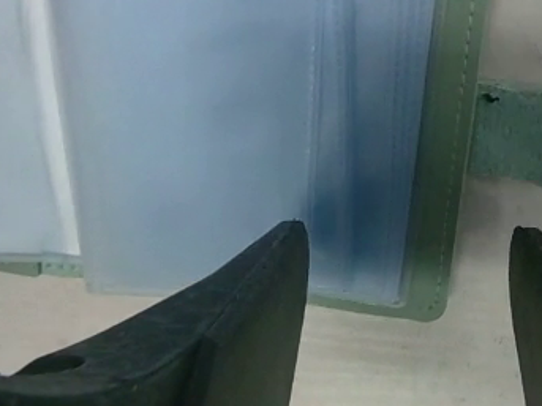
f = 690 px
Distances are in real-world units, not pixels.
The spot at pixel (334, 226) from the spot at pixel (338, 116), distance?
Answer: ~0.028 meters
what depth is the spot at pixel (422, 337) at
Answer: It's 0.178 meters away.
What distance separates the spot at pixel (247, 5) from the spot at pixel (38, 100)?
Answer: ~0.055 meters
